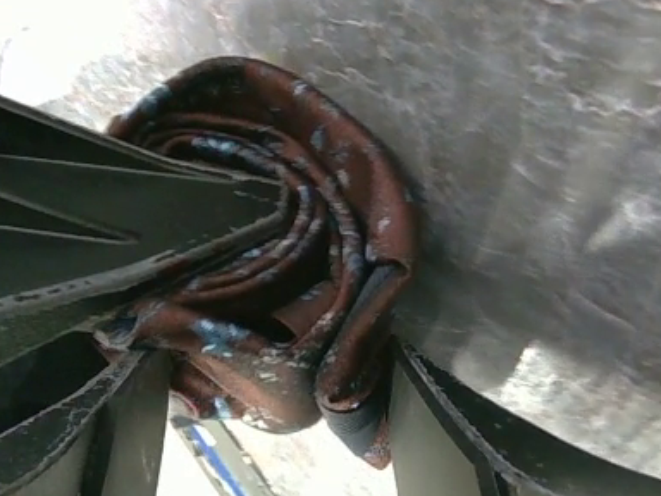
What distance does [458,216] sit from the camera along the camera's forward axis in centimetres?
13.3

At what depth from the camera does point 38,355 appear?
0.520 feet

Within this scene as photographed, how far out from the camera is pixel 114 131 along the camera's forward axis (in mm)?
168

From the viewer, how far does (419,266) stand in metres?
0.151

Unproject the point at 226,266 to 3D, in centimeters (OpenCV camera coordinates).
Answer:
(-2.2, 0.4, 14.1)

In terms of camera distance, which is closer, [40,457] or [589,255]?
[40,457]

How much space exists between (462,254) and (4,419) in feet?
0.362

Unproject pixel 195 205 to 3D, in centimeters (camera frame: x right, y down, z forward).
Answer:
(-3.0, -0.9, 14.6)

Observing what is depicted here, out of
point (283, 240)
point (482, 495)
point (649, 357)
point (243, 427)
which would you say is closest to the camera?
point (482, 495)

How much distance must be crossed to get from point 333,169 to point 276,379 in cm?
4.6

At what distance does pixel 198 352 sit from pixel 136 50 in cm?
13.0

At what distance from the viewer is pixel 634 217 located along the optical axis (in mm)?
101

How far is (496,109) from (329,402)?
64 millimetres

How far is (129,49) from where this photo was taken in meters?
0.230

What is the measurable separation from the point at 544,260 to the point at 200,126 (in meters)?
0.087

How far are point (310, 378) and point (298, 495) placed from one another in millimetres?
199

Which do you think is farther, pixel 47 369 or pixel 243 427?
pixel 243 427

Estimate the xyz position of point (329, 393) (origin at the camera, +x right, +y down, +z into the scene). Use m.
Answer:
(0.000, 0.029, 0.133)

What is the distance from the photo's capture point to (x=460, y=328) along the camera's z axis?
0.149 m

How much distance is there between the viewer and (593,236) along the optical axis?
10.9 centimetres

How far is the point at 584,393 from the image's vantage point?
0.127 metres

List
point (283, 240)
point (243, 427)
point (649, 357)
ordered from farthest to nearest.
point (243, 427), point (283, 240), point (649, 357)

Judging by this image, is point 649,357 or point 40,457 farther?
point 649,357
